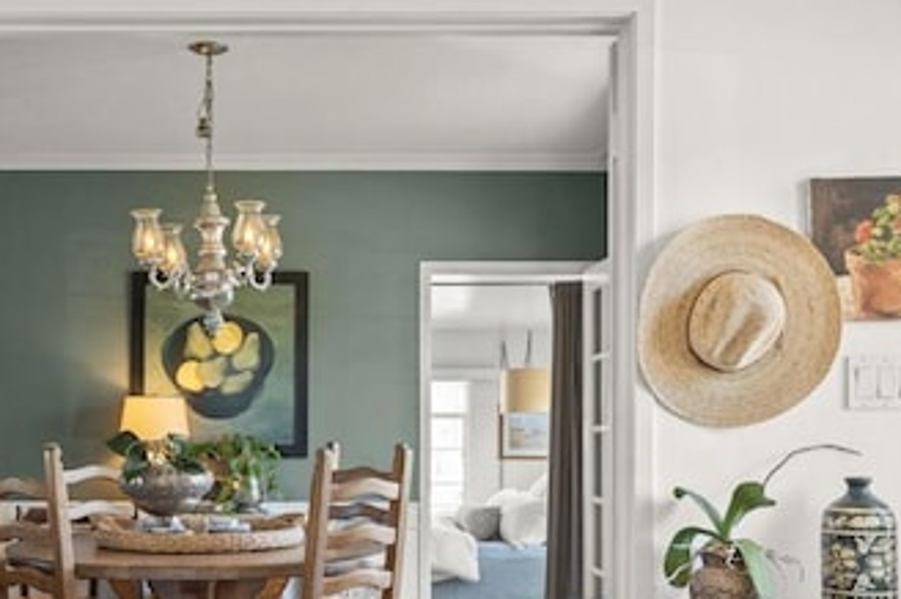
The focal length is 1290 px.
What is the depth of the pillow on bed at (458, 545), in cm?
679.3
